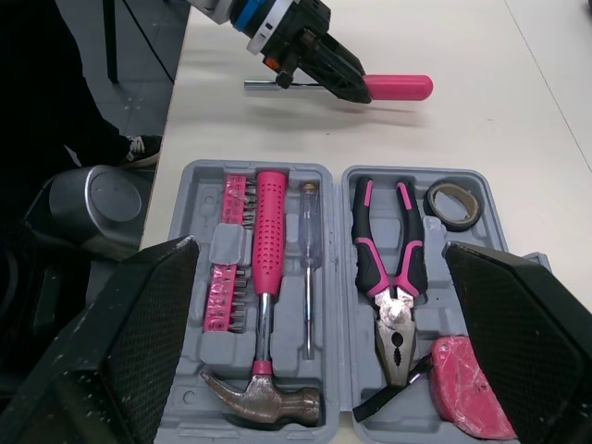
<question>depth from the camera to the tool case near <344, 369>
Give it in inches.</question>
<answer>8.5in</answer>
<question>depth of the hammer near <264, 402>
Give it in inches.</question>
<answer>8.1in</answer>
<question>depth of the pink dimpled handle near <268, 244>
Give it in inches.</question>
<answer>10.0in</answer>
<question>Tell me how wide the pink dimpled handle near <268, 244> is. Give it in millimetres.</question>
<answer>21mm</answer>
